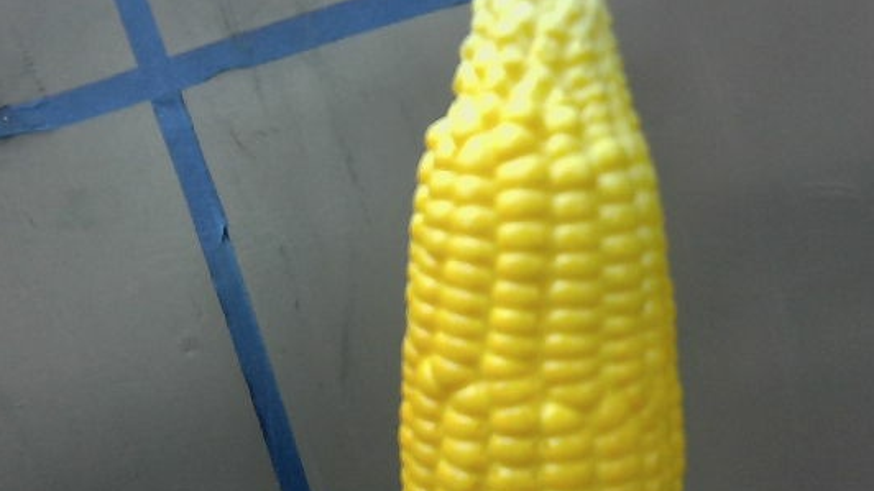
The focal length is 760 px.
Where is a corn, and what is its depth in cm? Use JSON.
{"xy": [541, 398], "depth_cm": 10.5}
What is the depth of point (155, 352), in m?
0.249
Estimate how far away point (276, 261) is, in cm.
23.9
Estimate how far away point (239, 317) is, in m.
0.244
